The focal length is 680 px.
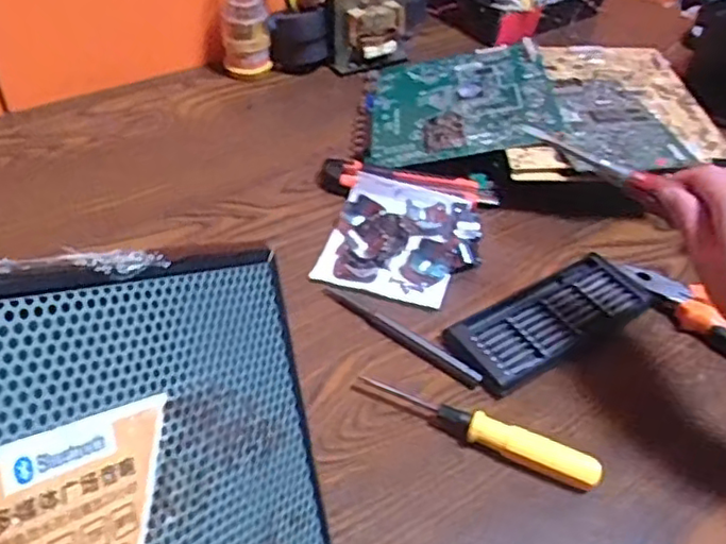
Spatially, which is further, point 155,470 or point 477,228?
point 477,228

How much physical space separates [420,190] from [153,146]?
25.8 cm

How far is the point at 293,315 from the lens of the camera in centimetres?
50.4

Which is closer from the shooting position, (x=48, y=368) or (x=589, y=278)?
(x=48, y=368)

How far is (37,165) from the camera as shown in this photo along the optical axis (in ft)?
1.984

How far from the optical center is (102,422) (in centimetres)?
18.8

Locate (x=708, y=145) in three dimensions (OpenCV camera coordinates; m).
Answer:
(0.300, -0.110, 0.591)

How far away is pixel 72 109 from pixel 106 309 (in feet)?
1.766

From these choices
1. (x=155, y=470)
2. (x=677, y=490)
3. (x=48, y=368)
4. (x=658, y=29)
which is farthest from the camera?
(x=658, y=29)

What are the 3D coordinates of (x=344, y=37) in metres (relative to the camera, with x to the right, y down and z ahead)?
(-0.019, -0.249, 0.719)

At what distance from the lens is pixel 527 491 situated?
41.8 centimetres

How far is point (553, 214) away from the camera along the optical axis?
1.938 ft

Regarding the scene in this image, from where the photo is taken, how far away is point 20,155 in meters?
0.609

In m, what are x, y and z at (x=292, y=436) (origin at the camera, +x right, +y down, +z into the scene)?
(-0.026, 0.061, 0.252)

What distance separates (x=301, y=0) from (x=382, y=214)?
284 millimetres

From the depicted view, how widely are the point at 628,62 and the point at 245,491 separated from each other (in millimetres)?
654

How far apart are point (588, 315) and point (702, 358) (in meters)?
0.087

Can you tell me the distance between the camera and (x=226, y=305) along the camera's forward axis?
0.237m

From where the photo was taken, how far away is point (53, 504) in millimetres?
172

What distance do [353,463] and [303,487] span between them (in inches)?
6.98

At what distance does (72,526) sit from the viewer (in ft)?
0.573

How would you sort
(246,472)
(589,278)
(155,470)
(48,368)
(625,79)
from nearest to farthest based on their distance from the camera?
(48,368) < (155,470) < (246,472) < (589,278) < (625,79)
